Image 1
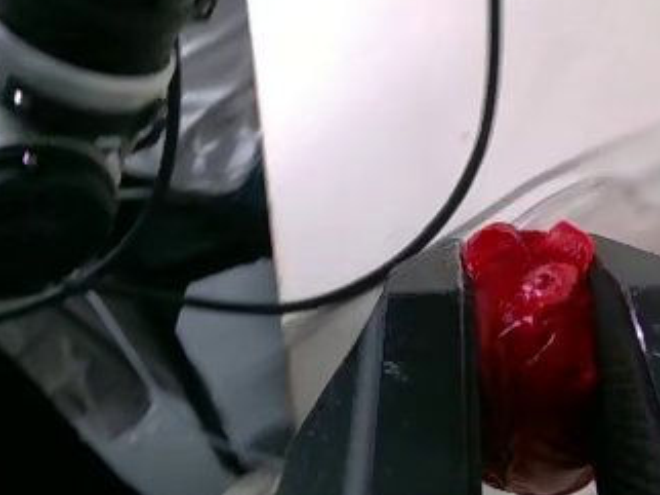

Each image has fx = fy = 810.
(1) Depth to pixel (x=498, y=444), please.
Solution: 8.0 cm
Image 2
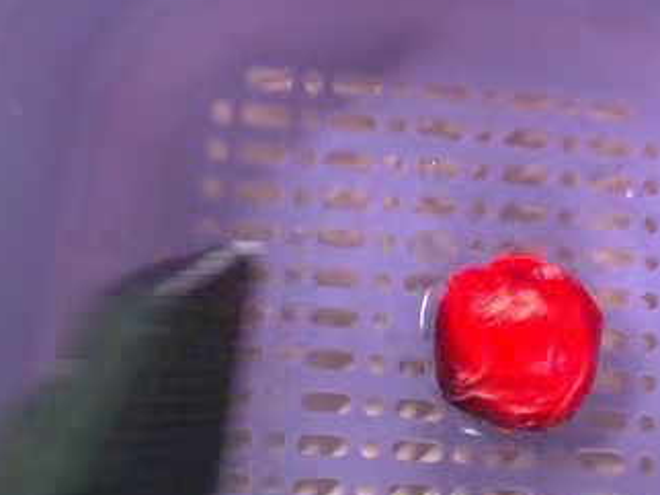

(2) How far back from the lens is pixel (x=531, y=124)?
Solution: 16.0 cm
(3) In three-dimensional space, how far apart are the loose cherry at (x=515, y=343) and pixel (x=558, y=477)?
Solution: 3.1 cm
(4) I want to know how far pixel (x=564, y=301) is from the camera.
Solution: 14.2 cm
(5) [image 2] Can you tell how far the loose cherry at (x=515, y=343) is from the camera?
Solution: 14.1 cm
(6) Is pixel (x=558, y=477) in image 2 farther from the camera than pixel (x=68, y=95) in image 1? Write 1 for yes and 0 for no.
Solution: 0
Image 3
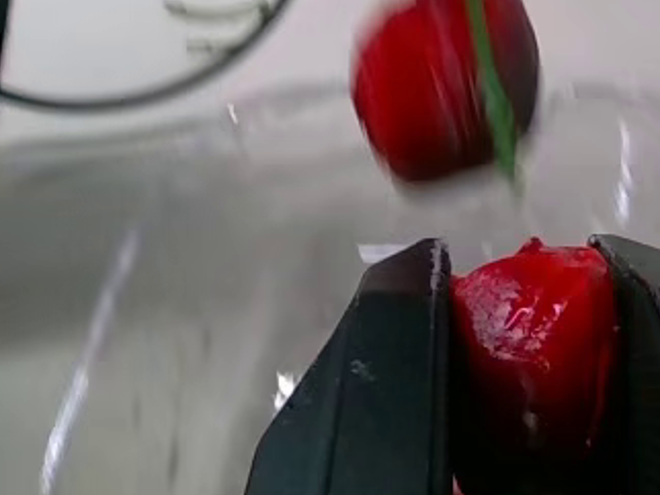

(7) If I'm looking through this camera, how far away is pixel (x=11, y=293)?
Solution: 30.6 cm
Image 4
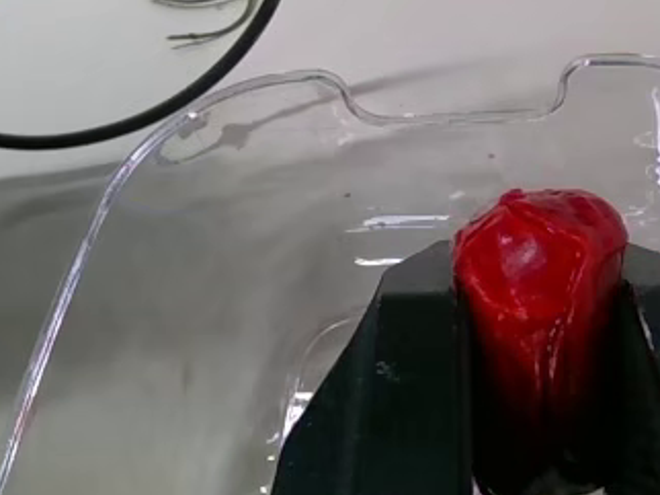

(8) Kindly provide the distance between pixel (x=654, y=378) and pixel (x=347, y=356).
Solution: 2.6 cm
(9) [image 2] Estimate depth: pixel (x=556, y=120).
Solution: 16.0 cm
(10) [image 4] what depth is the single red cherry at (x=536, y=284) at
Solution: 7.1 cm
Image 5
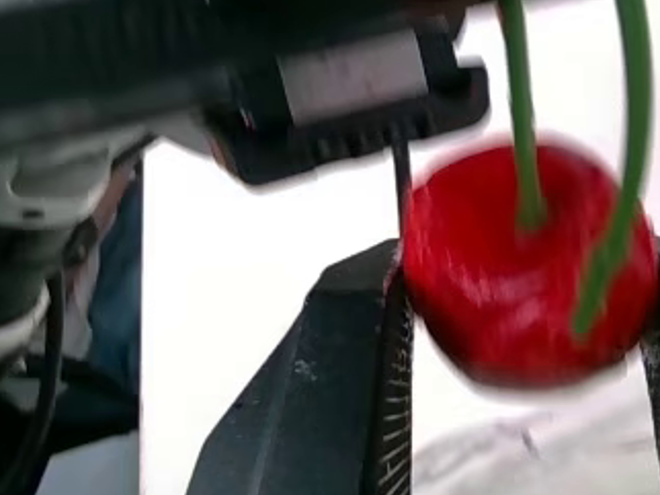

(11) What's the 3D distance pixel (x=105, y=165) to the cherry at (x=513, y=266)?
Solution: 17.7 cm
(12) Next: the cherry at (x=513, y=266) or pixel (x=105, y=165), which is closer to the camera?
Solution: the cherry at (x=513, y=266)
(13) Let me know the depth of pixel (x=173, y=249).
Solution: 50.3 cm
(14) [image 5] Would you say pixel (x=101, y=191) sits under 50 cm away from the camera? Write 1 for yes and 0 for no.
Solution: 1
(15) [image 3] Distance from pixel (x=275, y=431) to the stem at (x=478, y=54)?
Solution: 5.2 cm
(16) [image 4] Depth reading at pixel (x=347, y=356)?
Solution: 7.2 cm
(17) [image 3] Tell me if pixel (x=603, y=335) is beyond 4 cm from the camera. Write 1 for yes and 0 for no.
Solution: 1
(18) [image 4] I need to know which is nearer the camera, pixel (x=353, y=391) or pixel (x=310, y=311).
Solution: pixel (x=353, y=391)
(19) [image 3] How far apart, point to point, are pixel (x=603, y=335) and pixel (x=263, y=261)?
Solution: 21.8 cm
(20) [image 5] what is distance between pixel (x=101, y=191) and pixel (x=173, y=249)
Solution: 26.0 cm
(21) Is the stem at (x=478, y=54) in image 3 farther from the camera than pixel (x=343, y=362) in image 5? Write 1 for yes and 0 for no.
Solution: 1
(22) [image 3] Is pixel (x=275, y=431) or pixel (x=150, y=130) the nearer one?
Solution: pixel (x=275, y=431)
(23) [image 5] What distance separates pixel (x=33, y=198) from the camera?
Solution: 22.9 cm
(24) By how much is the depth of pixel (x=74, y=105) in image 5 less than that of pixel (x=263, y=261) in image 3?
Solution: 19.0 cm
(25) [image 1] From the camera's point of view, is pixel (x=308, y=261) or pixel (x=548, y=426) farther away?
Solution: pixel (x=308, y=261)
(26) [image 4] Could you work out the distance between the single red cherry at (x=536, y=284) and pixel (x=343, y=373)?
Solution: 1.9 cm
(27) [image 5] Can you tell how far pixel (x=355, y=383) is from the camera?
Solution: 6.6 cm
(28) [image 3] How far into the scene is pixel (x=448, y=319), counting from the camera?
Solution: 7.8 cm
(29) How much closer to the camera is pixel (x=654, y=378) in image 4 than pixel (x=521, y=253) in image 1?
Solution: 2.1 cm
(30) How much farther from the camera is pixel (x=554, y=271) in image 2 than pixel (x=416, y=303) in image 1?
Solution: 7.0 cm
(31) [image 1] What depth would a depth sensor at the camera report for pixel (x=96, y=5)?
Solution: 25.3 cm
